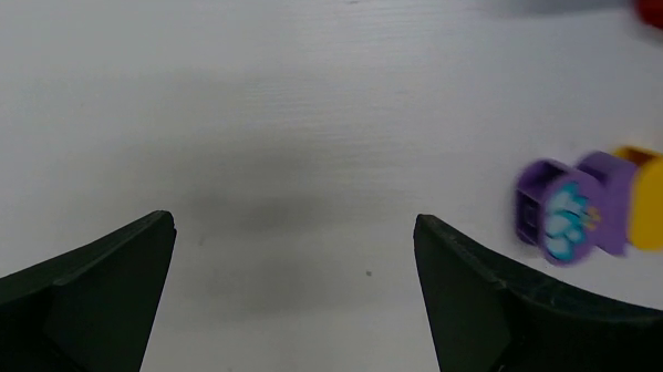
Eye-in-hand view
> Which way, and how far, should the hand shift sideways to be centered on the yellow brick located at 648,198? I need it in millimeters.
213 mm right
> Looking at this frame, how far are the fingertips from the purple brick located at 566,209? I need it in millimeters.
196 mm
